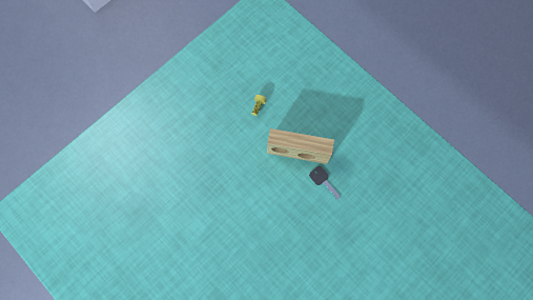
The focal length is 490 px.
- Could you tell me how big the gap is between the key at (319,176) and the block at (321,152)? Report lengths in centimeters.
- 0.6 centimeters
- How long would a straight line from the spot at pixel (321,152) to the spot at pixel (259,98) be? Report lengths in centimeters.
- 13.6 centimeters
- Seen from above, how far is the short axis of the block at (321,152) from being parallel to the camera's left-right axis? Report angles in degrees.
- 82°
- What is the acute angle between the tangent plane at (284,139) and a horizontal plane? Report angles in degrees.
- 1°
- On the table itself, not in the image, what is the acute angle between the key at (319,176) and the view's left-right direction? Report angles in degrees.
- 51°
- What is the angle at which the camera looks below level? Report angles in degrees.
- 74°
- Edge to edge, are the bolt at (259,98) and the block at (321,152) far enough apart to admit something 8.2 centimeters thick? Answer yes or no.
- No
